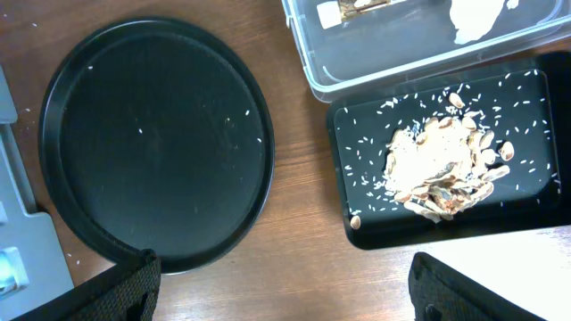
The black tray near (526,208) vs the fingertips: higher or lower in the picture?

higher

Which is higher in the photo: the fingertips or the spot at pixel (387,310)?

the fingertips

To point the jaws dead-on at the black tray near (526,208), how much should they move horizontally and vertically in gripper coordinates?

29.5 centimetres right; 12.7 centimetres down

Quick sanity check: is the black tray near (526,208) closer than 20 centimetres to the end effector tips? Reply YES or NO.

NO

